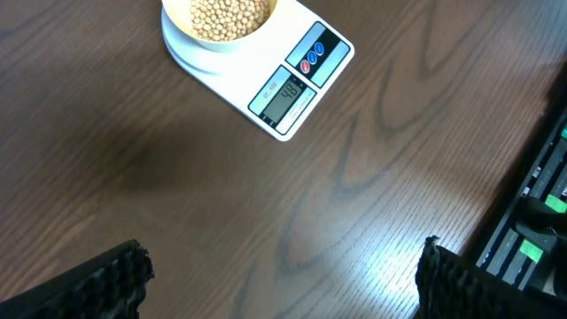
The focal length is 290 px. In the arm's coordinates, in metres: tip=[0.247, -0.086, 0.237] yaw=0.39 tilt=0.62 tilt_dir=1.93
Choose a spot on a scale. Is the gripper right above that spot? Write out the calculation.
Scale: at (272, 76)
Spot straight below the gripper: (280, 223)
Gap right in the picture ≈ -0.012 m
Gap up in the picture ≈ 0.173 m
Picture right, in the arm's axes = (cos(yaw), sin(yaw)) = (cos(0.39), sin(0.39)) = (0.925, 0.380)
Picture up, in the arm's axes = (-sin(yaw), cos(yaw)) = (-0.380, 0.925)
Move = gap right * picture right + gap up * picture up = -0.012 * (0.925, 0.380) + 0.173 * (-0.380, 0.925) = (-0.077, 0.155) m
New position = tip + move = (0.247, -0.086) + (-0.077, 0.155) = (0.170, 0.069) m
Distance to move = sqrt((-0.077)^2 + 0.155^2) = 0.173 m
Lined up (within 0.02 m)? 0.173 >= 0.02, so no
